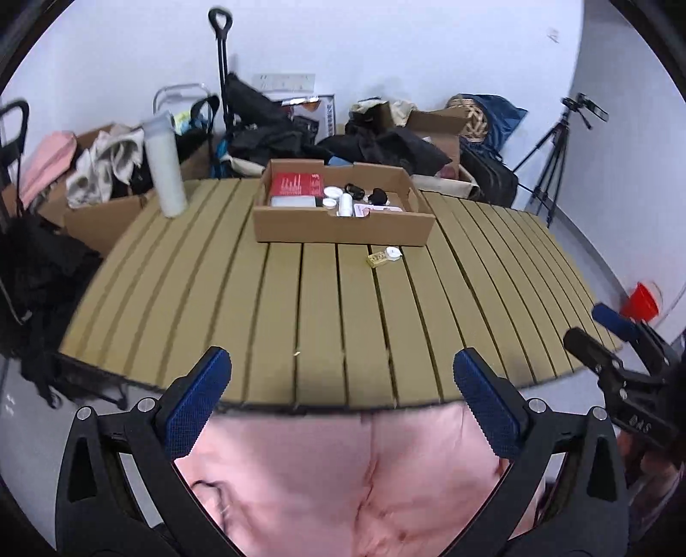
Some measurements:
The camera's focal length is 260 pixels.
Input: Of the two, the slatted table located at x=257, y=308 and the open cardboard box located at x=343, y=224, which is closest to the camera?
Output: The slatted table.
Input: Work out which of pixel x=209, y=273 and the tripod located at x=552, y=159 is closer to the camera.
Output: Pixel x=209, y=273.
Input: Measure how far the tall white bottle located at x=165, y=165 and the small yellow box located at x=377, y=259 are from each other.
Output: 44 cm.
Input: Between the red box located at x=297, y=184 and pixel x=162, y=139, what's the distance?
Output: 30 cm.
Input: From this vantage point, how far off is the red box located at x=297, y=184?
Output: 52 cm.
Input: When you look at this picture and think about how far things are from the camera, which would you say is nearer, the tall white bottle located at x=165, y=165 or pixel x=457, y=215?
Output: The tall white bottle located at x=165, y=165.
